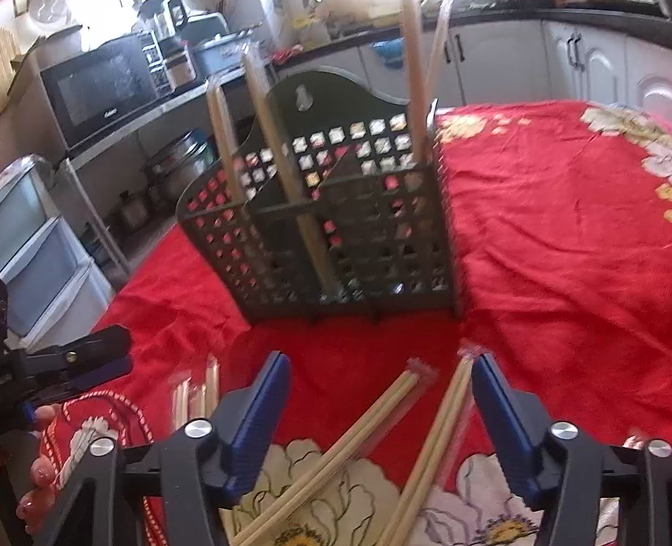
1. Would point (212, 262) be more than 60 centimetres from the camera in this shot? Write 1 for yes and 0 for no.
0
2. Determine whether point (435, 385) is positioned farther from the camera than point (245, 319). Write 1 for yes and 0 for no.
0
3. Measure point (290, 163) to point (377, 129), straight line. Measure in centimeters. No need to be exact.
6
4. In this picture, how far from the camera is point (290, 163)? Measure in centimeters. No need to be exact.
24
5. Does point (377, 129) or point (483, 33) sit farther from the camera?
point (483, 33)
